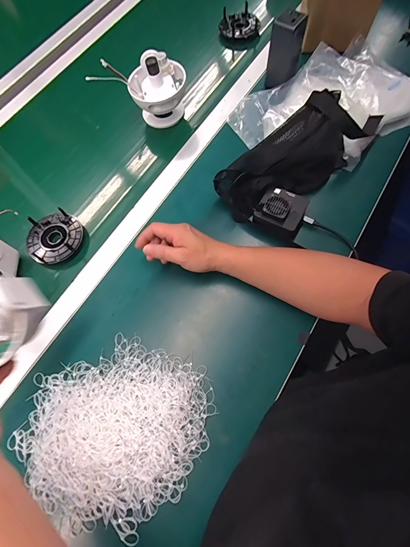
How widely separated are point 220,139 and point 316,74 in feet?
0.708

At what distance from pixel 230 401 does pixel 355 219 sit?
495mm

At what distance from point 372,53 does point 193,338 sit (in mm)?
619

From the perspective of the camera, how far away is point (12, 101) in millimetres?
689

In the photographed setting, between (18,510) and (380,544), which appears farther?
(18,510)

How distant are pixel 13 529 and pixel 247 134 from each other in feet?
2.170

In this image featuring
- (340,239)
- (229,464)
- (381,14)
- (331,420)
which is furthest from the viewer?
(381,14)

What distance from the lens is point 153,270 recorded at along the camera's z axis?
0.494m

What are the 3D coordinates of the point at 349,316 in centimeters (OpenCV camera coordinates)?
(20.3, 6.0, 40.6)

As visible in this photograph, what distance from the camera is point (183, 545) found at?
1.203 ft

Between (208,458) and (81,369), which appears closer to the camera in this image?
(208,458)

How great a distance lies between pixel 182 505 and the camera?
38.2 centimetres

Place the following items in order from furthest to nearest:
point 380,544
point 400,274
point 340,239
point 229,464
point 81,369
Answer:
point 340,239 → point 81,369 → point 229,464 → point 400,274 → point 380,544

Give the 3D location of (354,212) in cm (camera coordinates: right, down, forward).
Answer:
(33.4, -13.7, 64.3)

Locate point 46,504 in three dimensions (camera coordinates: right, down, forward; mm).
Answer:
(-214, 310, 387)

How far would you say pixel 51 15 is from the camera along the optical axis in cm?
123.6

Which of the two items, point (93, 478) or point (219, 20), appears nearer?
point (93, 478)

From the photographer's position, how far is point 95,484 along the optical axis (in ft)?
1.231

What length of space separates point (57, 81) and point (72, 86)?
36 mm

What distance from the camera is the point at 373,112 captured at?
1.812ft

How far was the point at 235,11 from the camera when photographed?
670 millimetres

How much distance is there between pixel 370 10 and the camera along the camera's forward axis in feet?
1.472

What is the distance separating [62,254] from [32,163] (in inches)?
20.17
